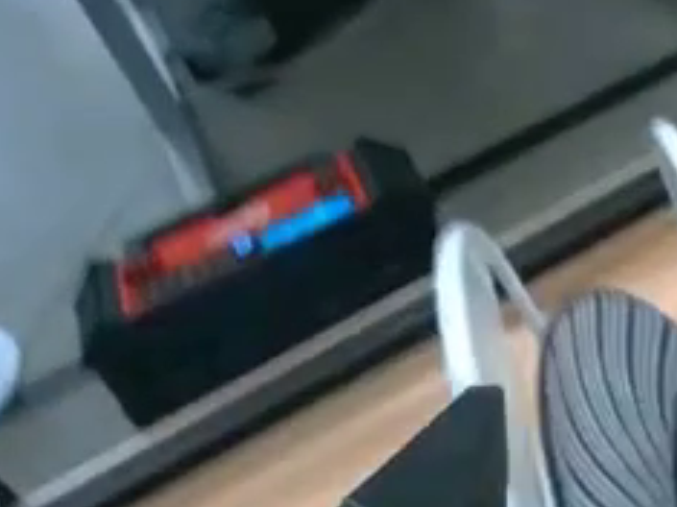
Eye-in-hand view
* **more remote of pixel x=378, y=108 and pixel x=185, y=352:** Pixel x=378, y=108
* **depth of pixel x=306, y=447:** 0.49m
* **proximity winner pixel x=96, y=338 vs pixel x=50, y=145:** Pixel x=96, y=338
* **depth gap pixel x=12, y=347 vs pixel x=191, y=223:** 0.54m
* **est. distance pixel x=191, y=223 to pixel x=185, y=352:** 0.19m
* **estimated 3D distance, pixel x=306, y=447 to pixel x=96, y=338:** 0.90m
